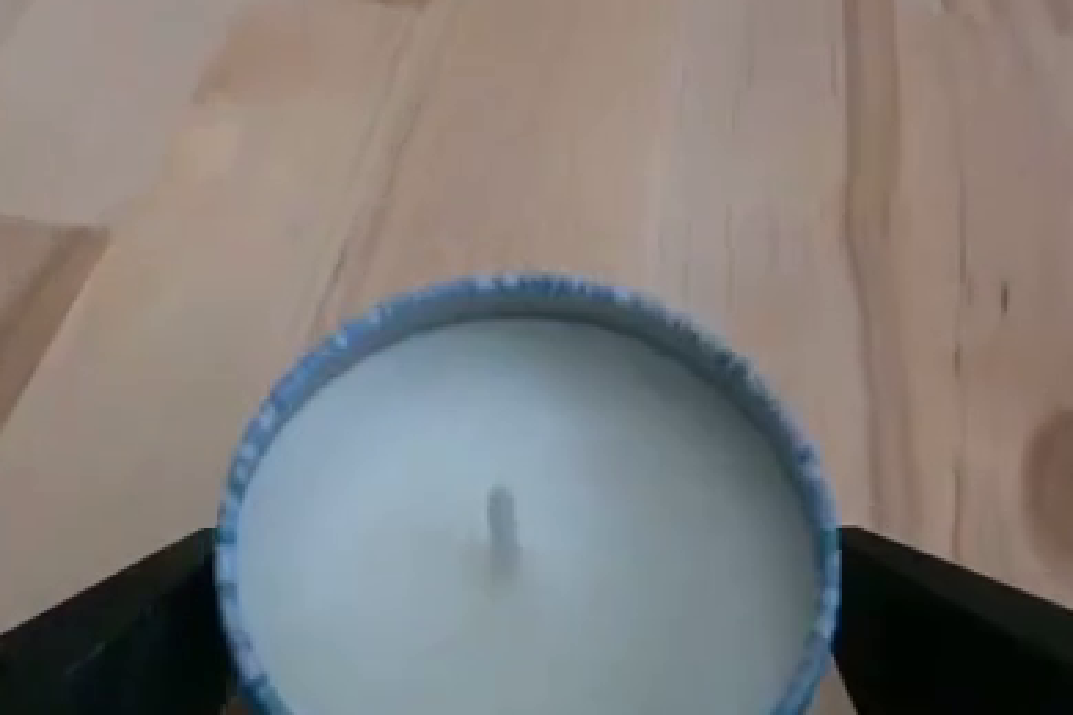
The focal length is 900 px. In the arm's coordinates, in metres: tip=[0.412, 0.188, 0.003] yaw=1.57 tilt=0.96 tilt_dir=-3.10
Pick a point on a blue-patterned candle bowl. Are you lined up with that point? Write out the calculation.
Blue-patterned candle bowl: pixel (524, 573)
Where the gripper would land, going straight down: (549, 559)
Offset right in the picture ≈ -0.004 m
Offset up in the picture ≈ -0.008 m
Picture right, in the arm's axes = (cos(yaw), sin(yaw)) = (cos(1.57), sin(1.57)) = (0.001, 1.000)
Picture up, in the arm's axes = (-sin(yaw), cos(yaw)) = (-1.000, 0.001)
Move = offset right × picture right + offset up × picture up = -0.004 × (0.001, 1.000) + (-0.008) × (-1.000, 0.001) = (0.008, -0.004) m
Target = tip + move = (0.412, 0.188) + (0.008, -0.004) = (0.420, 0.184) m
Length of the move = √(0.008² + (-0.004)²) = 0.009 m
Lined up (within 0.02 m)? 0.009 < 0.02, so yes
